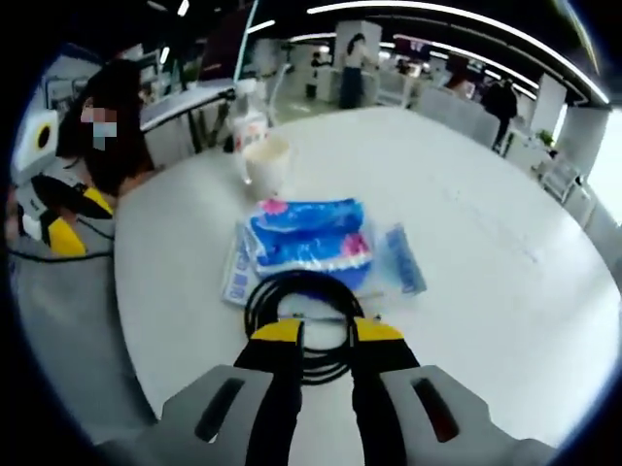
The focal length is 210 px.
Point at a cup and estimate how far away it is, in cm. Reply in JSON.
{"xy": [259, 174], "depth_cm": 25.2}
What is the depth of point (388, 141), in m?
0.497
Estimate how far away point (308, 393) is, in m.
0.136
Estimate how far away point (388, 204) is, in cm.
31.1
